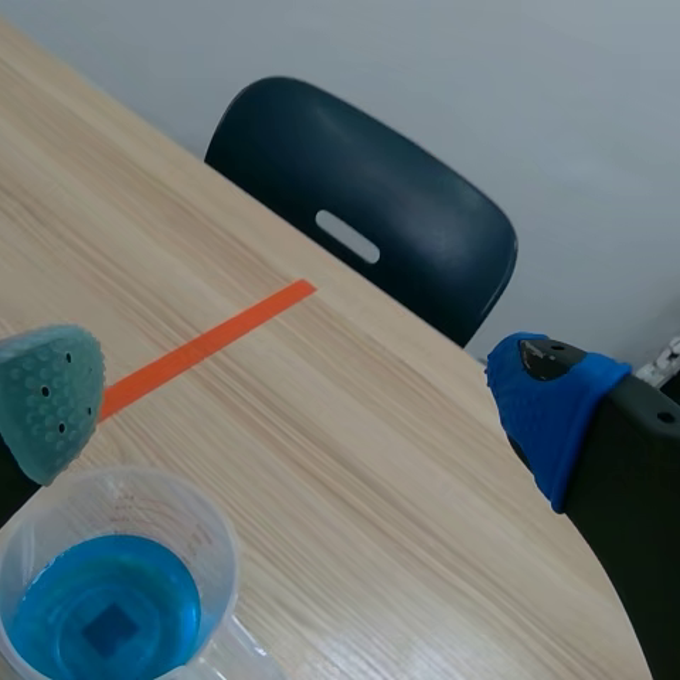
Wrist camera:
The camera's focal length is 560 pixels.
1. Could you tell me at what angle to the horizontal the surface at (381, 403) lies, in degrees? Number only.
0
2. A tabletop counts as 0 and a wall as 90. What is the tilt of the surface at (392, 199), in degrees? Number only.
63
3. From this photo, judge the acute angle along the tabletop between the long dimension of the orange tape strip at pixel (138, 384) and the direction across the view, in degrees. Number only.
55
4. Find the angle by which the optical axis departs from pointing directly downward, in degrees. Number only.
50
